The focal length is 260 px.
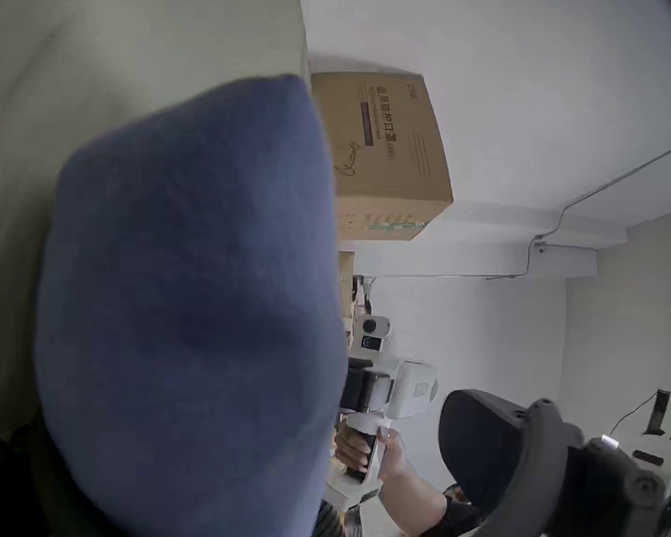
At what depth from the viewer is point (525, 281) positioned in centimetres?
302.1

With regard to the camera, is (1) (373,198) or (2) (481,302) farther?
(2) (481,302)

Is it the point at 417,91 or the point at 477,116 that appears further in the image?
the point at 477,116

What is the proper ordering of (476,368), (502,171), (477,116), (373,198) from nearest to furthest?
(373,198)
(477,116)
(502,171)
(476,368)

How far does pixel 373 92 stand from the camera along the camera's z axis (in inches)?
35.39

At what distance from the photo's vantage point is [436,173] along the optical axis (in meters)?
0.85

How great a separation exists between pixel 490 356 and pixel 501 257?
1.25 meters

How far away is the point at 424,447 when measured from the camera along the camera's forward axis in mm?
2750

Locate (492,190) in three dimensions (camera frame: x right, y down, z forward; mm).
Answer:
(1344, -648, 1914)

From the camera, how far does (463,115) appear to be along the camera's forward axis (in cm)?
113.2

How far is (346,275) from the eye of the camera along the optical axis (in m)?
2.11

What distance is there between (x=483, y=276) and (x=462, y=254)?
0.45m

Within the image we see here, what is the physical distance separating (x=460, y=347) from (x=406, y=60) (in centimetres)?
304.9

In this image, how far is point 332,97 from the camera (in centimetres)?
89.0

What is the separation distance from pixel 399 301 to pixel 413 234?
75.96 inches

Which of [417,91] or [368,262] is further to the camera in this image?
[368,262]

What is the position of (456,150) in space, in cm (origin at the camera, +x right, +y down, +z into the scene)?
(77.9, -73.0, 144.1)

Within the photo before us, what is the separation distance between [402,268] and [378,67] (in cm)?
233.5

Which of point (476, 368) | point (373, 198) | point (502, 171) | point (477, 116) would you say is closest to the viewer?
point (373, 198)

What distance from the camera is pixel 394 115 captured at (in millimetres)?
884

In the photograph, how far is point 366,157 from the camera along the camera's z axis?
85.2 centimetres

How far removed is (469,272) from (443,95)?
2.38 meters

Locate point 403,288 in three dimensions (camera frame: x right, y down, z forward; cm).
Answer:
(82.3, 23.8, 307.6)
